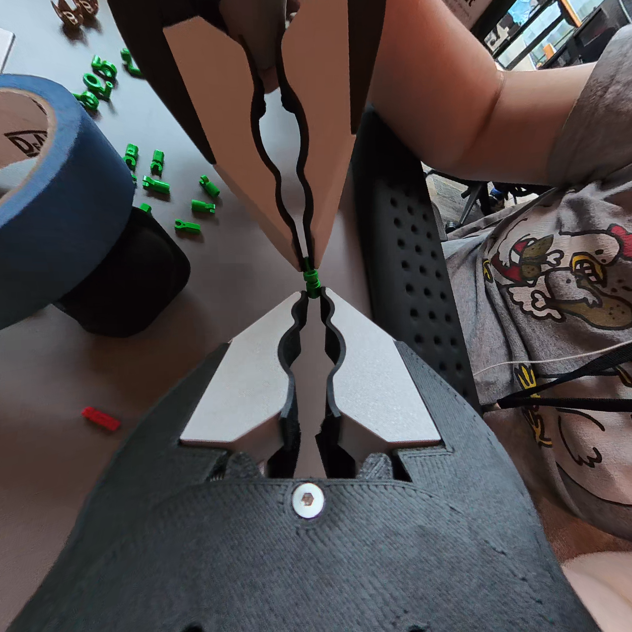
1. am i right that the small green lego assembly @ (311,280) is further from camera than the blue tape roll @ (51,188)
Yes.
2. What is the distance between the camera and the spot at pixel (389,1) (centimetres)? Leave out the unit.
18.8
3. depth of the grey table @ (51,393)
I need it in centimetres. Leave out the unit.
11.4
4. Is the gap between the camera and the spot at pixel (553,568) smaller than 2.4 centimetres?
No.
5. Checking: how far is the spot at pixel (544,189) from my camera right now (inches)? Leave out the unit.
15.8
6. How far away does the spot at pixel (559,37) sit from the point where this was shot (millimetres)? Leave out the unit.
3285
